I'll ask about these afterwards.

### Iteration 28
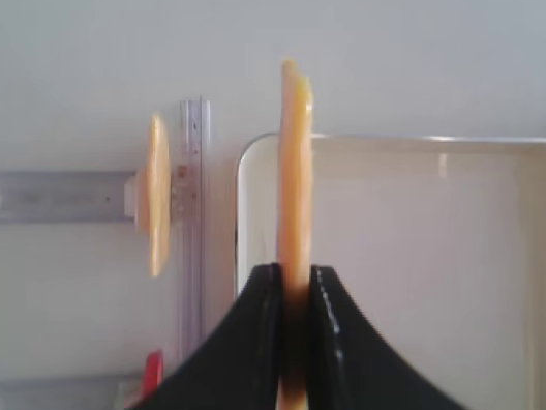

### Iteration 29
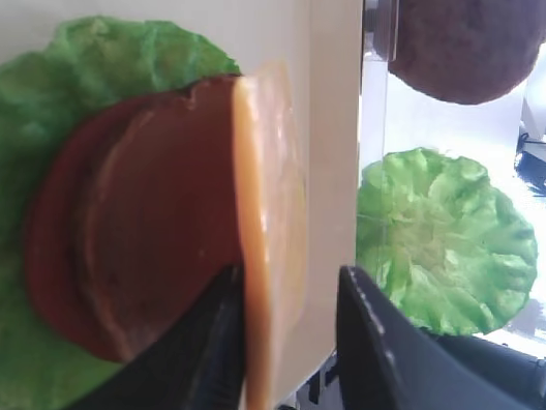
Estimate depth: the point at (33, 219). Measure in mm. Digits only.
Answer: 126
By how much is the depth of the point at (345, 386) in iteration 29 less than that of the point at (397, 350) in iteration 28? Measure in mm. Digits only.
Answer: 272
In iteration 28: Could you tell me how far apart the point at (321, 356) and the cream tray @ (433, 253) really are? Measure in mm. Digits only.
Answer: 315
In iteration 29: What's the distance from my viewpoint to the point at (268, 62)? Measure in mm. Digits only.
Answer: 217
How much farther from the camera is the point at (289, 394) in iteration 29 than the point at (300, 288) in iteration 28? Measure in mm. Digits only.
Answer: 147
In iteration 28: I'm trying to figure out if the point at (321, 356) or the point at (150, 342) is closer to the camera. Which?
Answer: point at (321, 356)
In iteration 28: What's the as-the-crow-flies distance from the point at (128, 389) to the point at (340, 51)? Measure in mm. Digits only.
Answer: 275
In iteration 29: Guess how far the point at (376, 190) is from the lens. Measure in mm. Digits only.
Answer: 305
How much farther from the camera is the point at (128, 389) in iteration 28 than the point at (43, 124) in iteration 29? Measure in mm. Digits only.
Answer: 225
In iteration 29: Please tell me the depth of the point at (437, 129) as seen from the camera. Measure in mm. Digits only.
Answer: 420
